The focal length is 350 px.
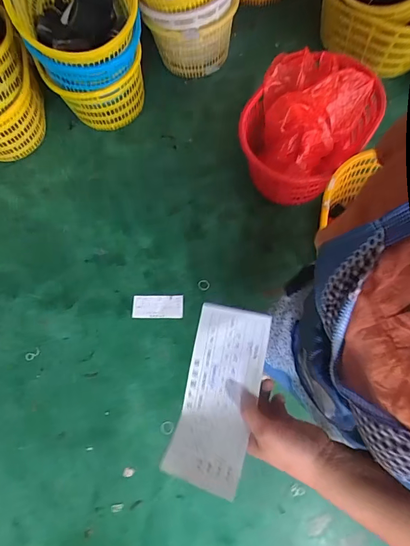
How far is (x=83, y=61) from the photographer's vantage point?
1312mm

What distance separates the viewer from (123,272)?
60.37 inches

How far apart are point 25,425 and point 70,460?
0.225 metres

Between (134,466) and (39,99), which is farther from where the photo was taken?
(39,99)

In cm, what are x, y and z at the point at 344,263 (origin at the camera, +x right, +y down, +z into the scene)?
(12.7, -0.9, 32.5)

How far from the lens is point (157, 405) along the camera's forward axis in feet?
4.443

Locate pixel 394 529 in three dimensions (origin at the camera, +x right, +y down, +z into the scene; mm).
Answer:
(181, 245, 339)

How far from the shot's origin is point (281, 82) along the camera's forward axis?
142.9cm

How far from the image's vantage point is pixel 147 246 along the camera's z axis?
1.579 m

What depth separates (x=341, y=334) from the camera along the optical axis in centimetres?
30.6

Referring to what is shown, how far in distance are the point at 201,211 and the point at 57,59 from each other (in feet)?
2.583

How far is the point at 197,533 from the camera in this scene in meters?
1.190

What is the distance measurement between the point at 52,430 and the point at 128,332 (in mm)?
457

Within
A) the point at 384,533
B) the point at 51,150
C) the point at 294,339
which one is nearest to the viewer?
the point at 384,533

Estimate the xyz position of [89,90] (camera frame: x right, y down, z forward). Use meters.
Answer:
(-0.487, -0.770, 1.494)

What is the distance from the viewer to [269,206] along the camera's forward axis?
1.599 m

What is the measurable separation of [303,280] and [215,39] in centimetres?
155.0

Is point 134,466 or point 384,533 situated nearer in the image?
point 384,533

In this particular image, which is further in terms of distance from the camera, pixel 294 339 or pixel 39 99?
pixel 39 99

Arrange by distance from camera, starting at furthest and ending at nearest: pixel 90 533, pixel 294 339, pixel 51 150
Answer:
1. pixel 51 150
2. pixel 90 533
3. pixel 294 339

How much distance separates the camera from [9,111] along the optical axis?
152.6cm

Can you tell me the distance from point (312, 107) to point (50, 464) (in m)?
1.677

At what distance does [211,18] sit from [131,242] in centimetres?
105.3
